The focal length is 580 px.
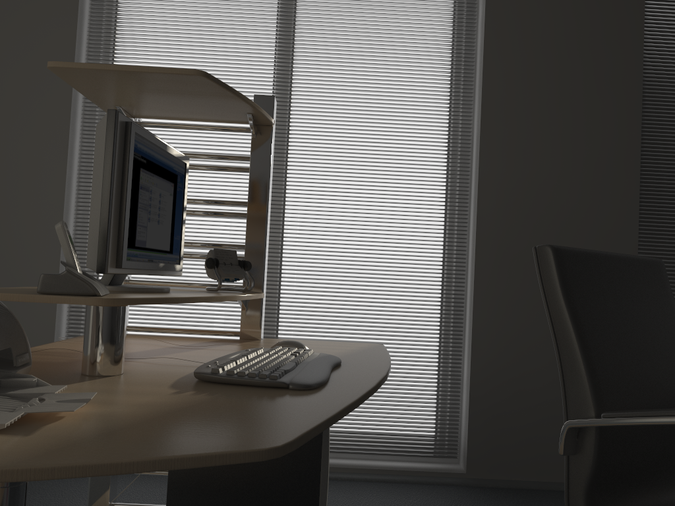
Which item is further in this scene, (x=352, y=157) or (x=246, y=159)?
(x=352, y=157)

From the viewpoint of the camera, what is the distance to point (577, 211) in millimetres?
2867

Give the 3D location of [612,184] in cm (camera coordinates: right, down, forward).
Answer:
(135, -34, 288)

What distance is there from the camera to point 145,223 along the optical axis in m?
1.49

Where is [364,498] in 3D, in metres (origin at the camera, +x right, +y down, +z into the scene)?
(0.12, 1.07, 2.55)

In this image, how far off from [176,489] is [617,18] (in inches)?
114

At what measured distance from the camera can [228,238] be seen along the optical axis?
114 inches

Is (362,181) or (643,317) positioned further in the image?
(362,181)

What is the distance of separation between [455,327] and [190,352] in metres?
1.65

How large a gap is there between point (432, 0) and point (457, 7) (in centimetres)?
17

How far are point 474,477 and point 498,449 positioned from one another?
7.0 inches

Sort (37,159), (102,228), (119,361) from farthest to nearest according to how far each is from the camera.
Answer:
(37,159), (102,228), (119,361)

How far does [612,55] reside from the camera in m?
2.90

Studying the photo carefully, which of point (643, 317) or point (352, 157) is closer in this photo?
point (643, 317)

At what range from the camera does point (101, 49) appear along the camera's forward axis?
295 centimetres

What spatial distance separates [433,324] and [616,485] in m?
1.71

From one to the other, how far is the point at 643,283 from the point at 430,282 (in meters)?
1.63

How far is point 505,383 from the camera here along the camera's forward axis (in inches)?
111

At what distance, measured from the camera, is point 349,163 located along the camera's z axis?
3.04 m

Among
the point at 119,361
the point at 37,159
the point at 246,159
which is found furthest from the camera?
the point at 37,159

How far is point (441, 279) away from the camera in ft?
9.92

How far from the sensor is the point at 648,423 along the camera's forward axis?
1.01 metres

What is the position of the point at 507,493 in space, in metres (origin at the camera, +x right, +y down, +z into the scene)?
(0.79, 1.11, 2.71)
